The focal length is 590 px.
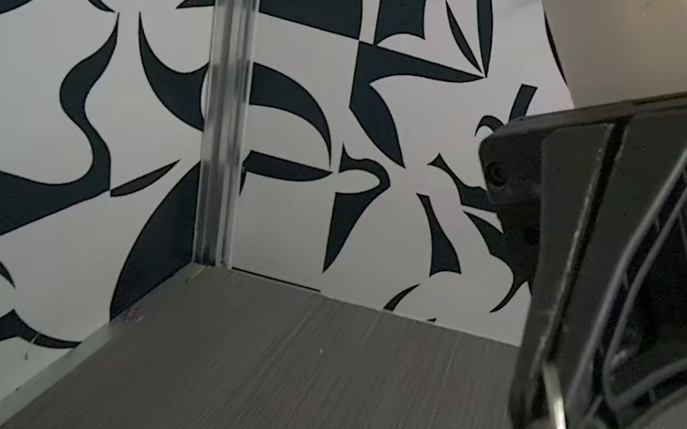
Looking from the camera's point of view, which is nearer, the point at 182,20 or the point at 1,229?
the point at 1,229

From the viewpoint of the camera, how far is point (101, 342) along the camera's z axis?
2.474ft

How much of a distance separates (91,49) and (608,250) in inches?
24.22

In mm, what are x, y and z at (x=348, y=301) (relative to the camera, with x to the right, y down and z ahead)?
(17, 98, 805)

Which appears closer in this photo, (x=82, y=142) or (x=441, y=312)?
(x=82, y=142)

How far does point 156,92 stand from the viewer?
2.428ft

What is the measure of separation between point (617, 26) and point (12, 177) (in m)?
0.58

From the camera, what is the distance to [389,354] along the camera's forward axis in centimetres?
72.1

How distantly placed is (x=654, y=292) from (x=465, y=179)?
2.091 feet

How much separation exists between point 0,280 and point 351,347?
310 millimetres

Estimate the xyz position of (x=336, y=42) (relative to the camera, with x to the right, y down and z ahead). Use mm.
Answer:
(-4, -201, 767)

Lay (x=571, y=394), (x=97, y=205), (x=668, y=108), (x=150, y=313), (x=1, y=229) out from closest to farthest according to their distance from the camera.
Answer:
(x=571, y=394) → (x=668, y=108) → (x=1, y=229) → (x=97, y=205) → (x=150, y=313)

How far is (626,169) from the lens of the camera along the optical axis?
124 mm

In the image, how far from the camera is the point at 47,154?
641 millimetres

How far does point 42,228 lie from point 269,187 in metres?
0.26

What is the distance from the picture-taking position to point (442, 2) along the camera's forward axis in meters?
0.70

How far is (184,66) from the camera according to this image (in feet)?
2.52

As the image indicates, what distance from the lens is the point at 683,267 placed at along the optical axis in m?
0.13

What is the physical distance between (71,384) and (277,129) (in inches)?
12.75

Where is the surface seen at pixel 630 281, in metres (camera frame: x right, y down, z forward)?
(0.056, 0.014, 0.111)

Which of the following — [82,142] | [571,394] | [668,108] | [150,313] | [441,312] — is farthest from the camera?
[441,312]

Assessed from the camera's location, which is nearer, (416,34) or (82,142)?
(82,142)

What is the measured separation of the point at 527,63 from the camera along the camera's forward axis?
68.3cm
